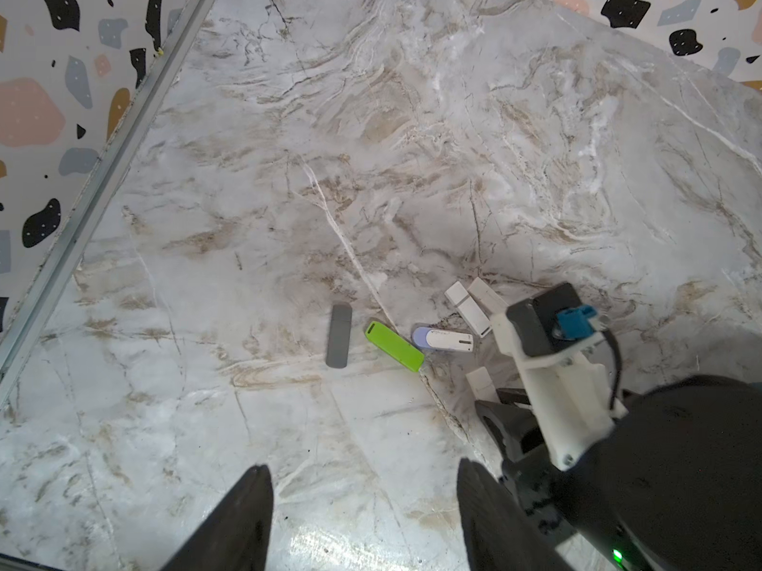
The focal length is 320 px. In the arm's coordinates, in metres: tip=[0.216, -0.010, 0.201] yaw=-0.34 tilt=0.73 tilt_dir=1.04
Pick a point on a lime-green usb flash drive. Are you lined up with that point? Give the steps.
Lime-green usb flash drive: pixel (382, 337)
Where the gripper would land, going straight down: (331, 415)
Offset right in the image ≈ 0.045 m
Offset up in the image ≈ 0.062 m
Image right, in the arm's axes = (cos(yaw), sin(yaw)) = (cos(-0.34), sin(-0.34)) = (0.943, -0.333)
Image up, in the arm's axes = (-sin(yaw), cos(yaw)) = (0.333, 0.943)
Move = offset right × image right + offset up × image up = 0.045 × (0.943, -0.333) + 0.062 × (0.333, 0.943) = (0.063, 0.043) m
New position = tip + move = (0.216, -0.010) + (0.063, 0.043) = (0.279, 0.033) m
Distance to move = √(0.063² + 0.043²) = 0.076 m
Lined up (within 0.02 m)? 0.076 ≥ 0.02, so no
